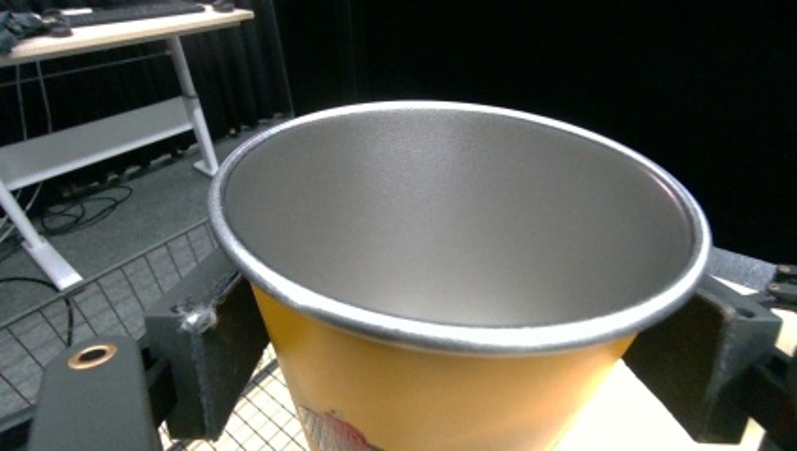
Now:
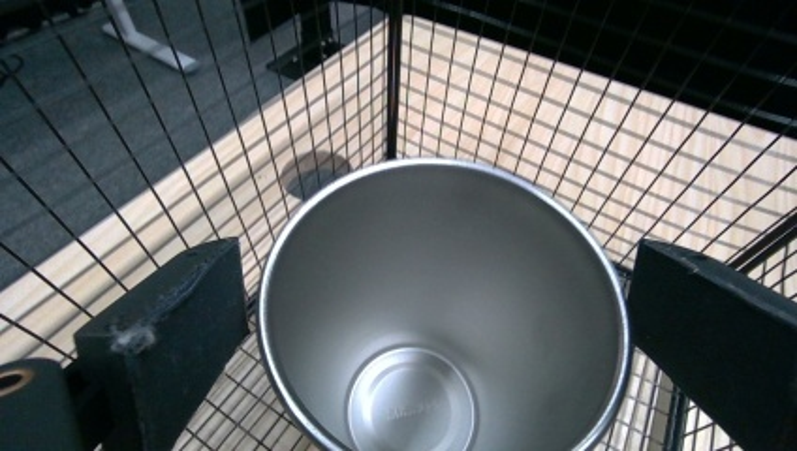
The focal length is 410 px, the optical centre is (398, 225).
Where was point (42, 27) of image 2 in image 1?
[150, 165]
